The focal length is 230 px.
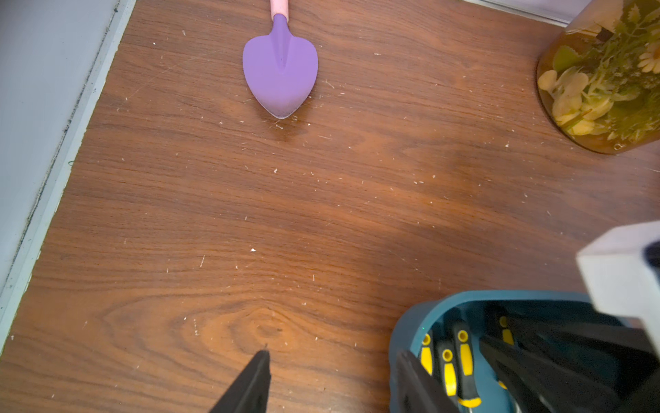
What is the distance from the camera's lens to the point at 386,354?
194 millimetres

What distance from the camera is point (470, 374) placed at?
18.1 centimetres

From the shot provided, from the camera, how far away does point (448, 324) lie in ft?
0.64

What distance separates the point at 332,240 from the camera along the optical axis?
208mm

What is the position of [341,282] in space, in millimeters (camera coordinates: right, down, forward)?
(10, 47, 202)

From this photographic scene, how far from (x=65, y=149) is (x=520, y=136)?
1.454ft

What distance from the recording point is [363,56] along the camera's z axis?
0.25m

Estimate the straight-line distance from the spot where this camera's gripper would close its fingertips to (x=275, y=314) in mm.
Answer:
108

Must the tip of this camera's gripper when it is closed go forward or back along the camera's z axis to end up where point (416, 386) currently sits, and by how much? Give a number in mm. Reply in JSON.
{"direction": "back", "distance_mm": 23}

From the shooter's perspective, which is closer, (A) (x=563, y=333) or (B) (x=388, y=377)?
(A) (x=563, y=333)

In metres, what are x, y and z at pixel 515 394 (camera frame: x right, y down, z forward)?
(0.125, 0.107, 0.156)

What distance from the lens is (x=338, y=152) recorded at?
0.23 m

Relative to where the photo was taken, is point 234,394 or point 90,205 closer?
point 234,394

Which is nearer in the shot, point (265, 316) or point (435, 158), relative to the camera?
point (265, 316)

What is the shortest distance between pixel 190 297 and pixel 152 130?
14.7 cm

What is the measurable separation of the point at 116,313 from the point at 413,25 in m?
0.40

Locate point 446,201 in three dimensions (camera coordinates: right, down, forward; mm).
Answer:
(114, -20, 228)

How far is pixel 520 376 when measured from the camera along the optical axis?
0.14 metres

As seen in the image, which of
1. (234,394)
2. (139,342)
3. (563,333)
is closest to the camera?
(234,394)

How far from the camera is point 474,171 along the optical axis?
0.782ft

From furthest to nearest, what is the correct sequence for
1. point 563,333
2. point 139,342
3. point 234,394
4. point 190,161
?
point 190,161 > point 139,342 > point 563,333 > point 234,394

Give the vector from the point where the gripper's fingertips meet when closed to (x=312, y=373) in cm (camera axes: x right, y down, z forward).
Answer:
(-1.4, 6.1, 9.0)

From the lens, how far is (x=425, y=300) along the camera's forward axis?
20.6 centimetres

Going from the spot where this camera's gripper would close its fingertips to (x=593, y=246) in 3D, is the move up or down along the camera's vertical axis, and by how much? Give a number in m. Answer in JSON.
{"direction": "up", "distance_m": 0.041}

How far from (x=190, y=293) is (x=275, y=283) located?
68 millimetres

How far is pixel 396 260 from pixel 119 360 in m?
0.23

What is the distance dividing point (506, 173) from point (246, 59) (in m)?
0.28
